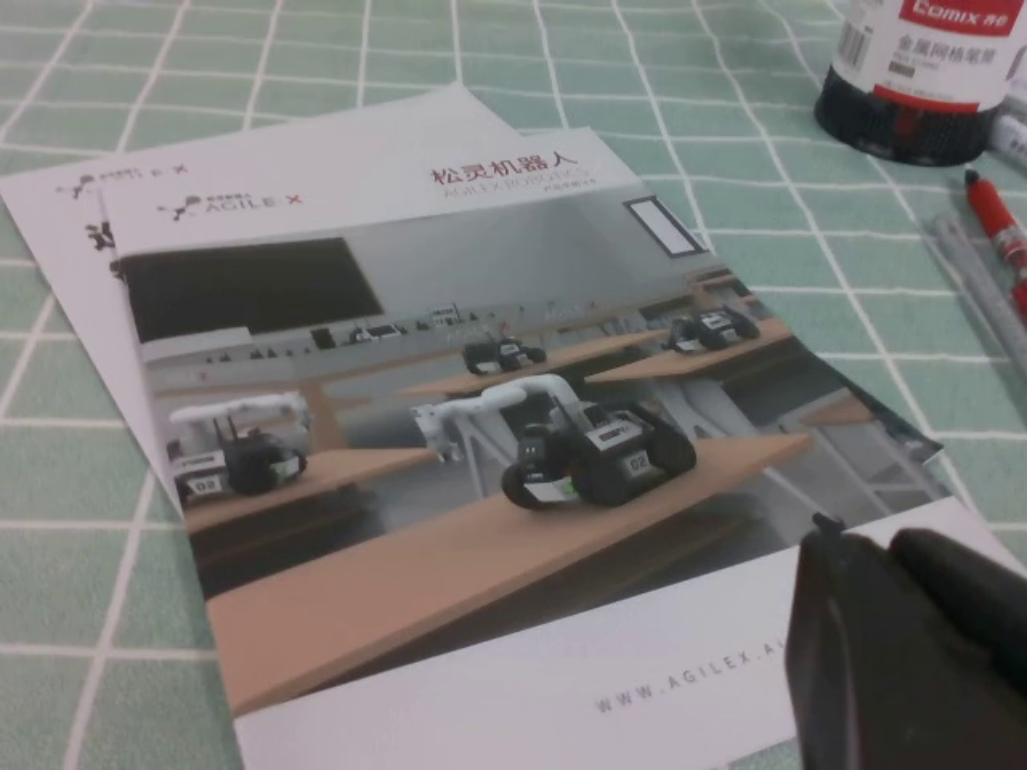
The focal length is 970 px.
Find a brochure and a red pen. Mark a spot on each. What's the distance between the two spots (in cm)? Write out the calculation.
Brochure: pixel (498, 312), depth ≈ 38.2 cm
Red pen: pixel (1000, 225), depth ≈ 44.8 cm
Gap in the image plane ≈ 23.2 cm
Depth gap = 44.8 − 38.2 = 6.6 cm
Total distance = √(gap in the image plane² + depth gap²) = √(23.2² + 6.6²) = 24.1 cm
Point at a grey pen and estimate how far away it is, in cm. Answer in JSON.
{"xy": [989, 295], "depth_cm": 40.9}
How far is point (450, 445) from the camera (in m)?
0.322
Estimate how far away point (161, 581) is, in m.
0.276
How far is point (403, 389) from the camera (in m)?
0.342
